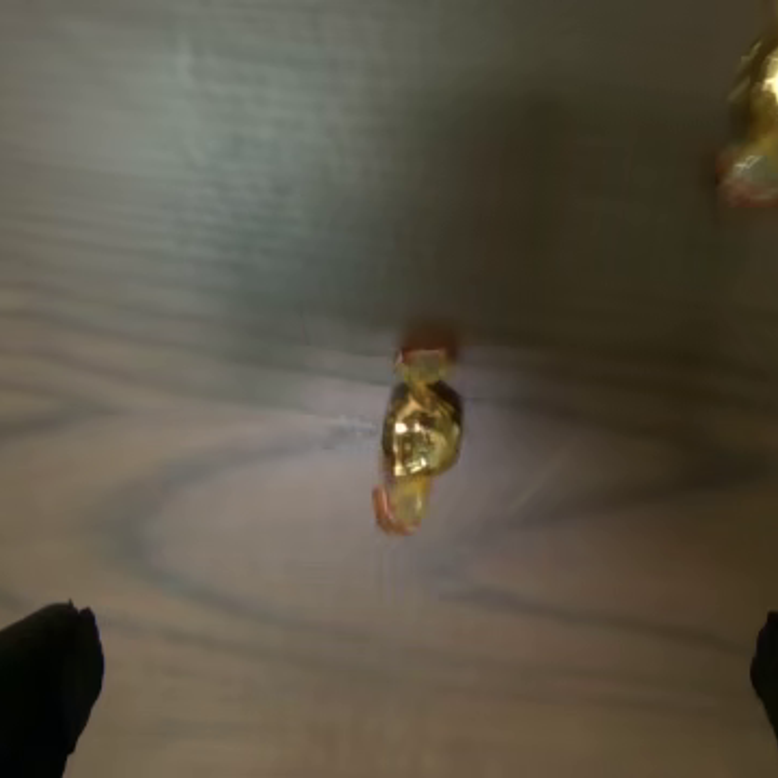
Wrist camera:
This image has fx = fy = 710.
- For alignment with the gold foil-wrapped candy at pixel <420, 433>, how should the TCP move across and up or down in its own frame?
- Left 0.6 centimeters; down 2.4 centimeters
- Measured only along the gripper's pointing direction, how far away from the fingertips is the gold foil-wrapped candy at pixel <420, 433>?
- Approximately 8.7 centimeters
